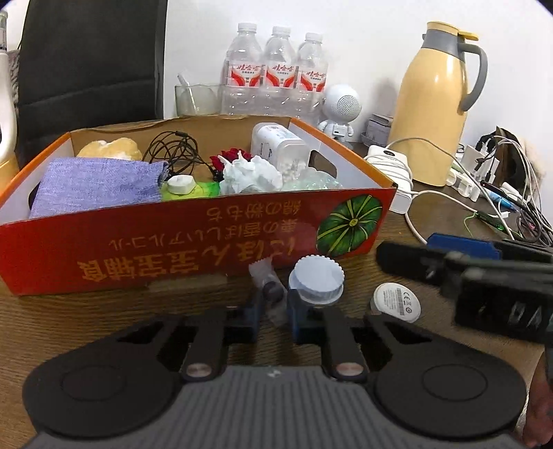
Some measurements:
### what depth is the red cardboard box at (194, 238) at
15.1 cm.

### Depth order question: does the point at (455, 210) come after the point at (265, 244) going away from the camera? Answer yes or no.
Yes.

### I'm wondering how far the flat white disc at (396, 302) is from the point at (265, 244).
10.5 cm.

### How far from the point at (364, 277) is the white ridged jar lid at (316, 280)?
5.8 cm.

